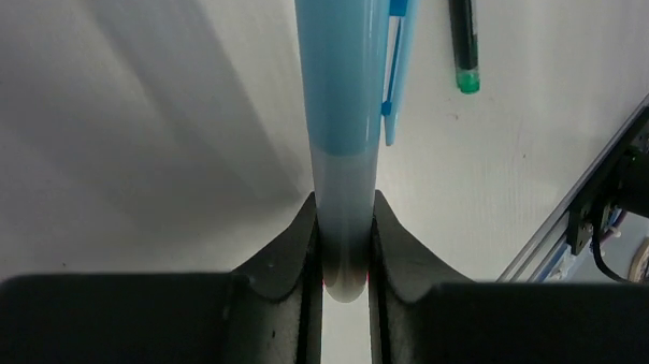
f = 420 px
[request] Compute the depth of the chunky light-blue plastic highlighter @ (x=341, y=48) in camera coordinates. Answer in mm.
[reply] 62
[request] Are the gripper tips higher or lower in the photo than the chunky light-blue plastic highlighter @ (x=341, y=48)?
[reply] lower
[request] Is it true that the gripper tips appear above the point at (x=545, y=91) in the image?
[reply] no
